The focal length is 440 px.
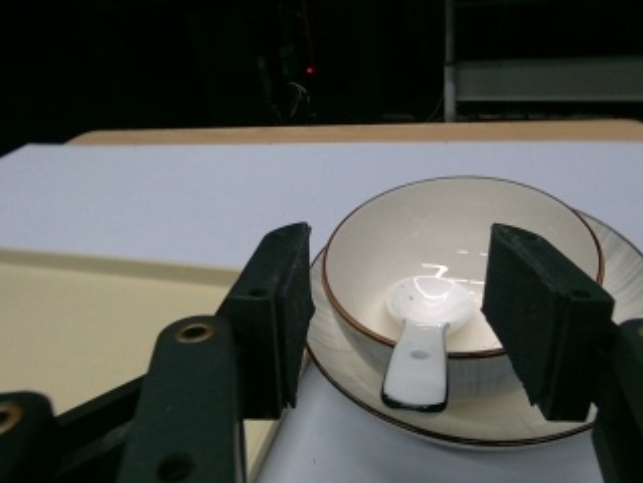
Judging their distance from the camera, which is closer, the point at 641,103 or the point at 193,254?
the point at 193,254

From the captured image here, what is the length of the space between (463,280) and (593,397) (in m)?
0.158

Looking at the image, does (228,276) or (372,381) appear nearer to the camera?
(372,381)

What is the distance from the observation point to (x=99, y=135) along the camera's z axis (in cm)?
70.3

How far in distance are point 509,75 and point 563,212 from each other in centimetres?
154.1

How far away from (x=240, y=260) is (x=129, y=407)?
0.867 ft

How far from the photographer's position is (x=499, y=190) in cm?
21.3

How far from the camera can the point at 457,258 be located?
0.743 feet

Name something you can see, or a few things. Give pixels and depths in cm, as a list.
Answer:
- white spoon (420, 353): 13.1 cm

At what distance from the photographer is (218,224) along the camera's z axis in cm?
38.0

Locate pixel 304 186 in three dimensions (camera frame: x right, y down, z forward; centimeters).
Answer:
(-1.5, -5.1, 40.8)

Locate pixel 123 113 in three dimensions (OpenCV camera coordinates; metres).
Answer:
(-0.586, -0.381, 1.355)

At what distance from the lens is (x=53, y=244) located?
40.4cm

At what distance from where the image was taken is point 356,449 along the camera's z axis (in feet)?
0.643

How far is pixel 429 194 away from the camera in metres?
0.225

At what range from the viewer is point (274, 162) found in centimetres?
46.2

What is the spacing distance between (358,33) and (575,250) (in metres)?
1.699

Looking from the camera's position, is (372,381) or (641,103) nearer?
(372,381)
